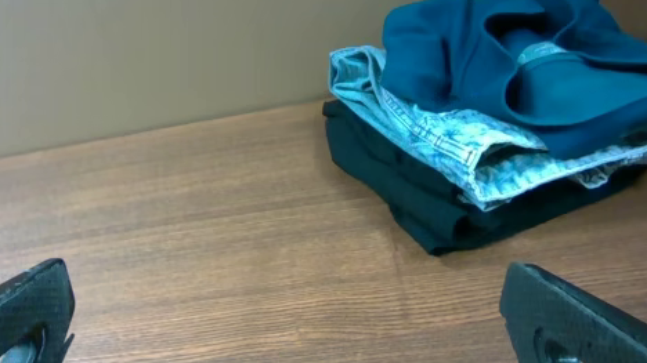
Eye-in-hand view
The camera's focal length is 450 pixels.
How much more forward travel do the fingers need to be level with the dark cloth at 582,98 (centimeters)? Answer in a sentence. The forward distance from the fingertips along the gripper's pointing direction to the dark cloth at 582,98 is 21.5 centimeters.
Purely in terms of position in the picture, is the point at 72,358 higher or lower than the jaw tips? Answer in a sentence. In the picture, the point at 72,358 appears lower than the jaw tips.
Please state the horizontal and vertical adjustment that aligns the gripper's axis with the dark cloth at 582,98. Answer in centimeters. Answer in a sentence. Aligning the claw with the dark cloth at 582,98 in gripper coordinates takes 19.6 centimeters to the right and 4.4 centimeters down.
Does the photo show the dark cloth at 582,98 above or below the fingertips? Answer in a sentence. In the photo, the dark cloth at 582,98 is above the fingertips.
